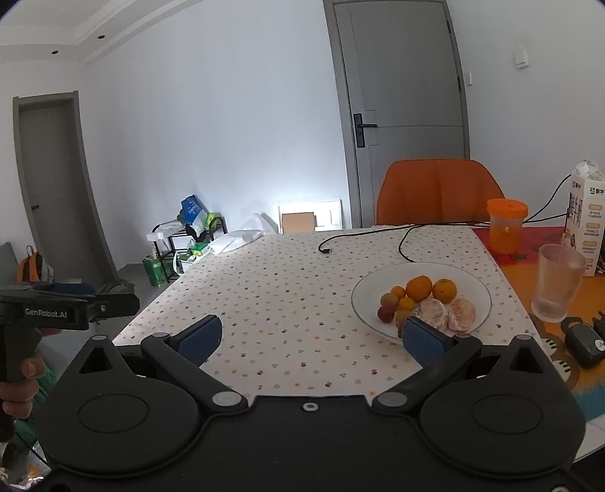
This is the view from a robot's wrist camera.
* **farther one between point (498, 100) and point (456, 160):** point (498, 100)
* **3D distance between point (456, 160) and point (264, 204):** 1.48 m
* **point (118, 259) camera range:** 2.55 m
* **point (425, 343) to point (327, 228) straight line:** 1.95 m
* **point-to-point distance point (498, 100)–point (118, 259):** 3.53 m
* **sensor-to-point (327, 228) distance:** 2.04 m
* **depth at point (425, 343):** 0.10 m
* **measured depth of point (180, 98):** 1.83 m
